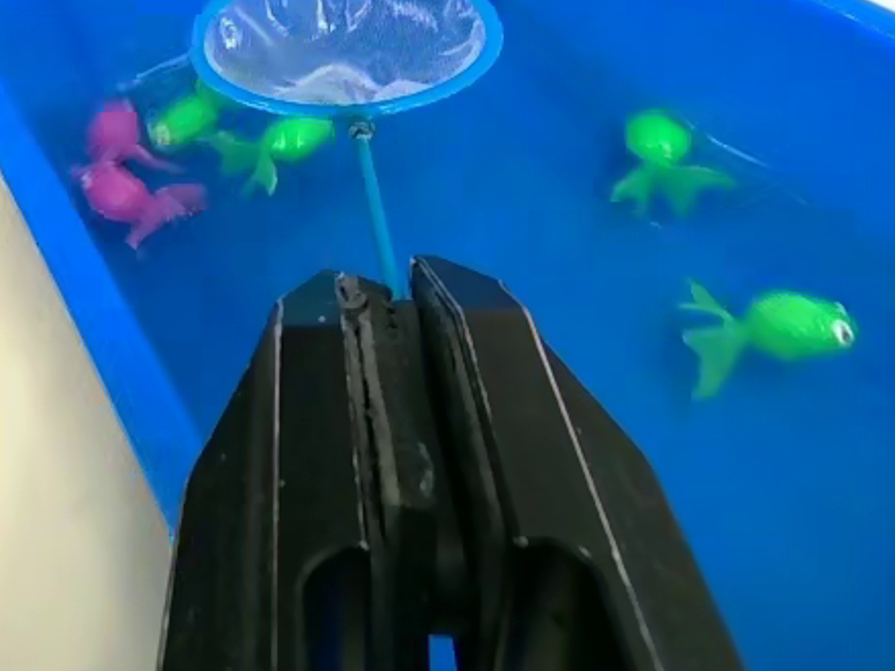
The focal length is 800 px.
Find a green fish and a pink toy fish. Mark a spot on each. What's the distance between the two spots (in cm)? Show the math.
Green fish: pixel (787, 325), depth ≈ 19.2 cm
Pink toy fish: pixel (117, 196), depth ≈ 24.2 cm
Offset across the image ≈ 17.8 cm
Depth offset = 24.2 - 19.2 = 5.0 cm
Total distance = √(offset across the image² + depth offset²) = √(17.8² + 5.0²) = 18.5 cm
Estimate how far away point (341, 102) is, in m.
0.188
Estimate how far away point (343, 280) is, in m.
0.084
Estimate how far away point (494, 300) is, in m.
0.076
